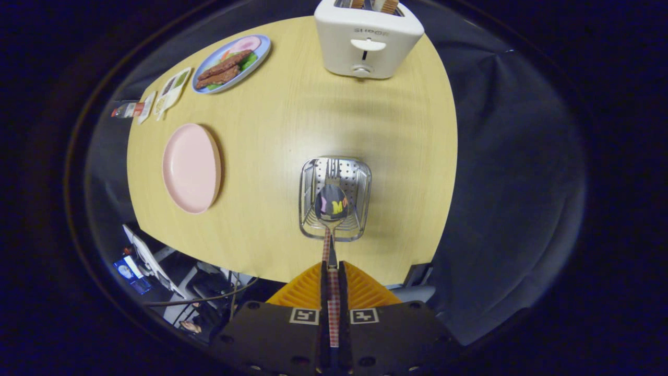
pixel <267, 109> or pixel <340, 192> in front - Pixel <340, 192>
pixel <238, 113> z-depth - 10 inches
range to pixel <277, 151> - 10 inches
viewer distance to pixel <390, 95> - 9 inches
line length pixel <277, 151> to pixel <340, 192> - 6 inches
lens-to-pixel <338, 114> distance - 10 inches
depth of pixel <299, 281> - 4 inches
